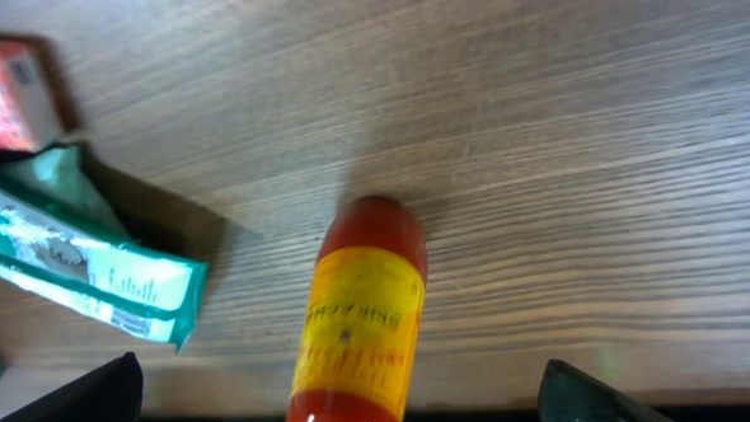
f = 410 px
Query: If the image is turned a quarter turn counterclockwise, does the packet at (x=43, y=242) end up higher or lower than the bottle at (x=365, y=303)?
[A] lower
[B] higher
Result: [A] lower
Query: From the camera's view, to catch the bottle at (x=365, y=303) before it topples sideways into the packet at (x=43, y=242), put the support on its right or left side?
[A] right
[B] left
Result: [B] left
